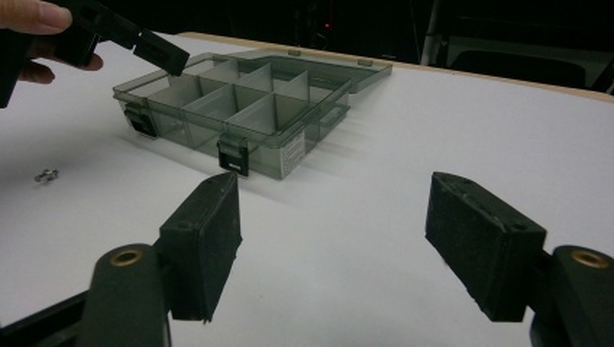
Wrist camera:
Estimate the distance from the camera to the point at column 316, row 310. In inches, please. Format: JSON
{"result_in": 6.4}
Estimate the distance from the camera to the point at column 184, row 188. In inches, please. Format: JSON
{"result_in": 9.5}
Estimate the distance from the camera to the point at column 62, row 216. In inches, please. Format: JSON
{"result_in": 8.7}
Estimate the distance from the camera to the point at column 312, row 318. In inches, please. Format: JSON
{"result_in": 6.3}
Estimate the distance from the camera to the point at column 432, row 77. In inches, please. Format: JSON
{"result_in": 16.3}
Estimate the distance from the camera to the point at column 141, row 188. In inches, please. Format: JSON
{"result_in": 9.6}
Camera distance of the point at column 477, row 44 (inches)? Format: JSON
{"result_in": 59.5}
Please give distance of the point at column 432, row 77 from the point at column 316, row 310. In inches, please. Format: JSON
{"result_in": 14.1}
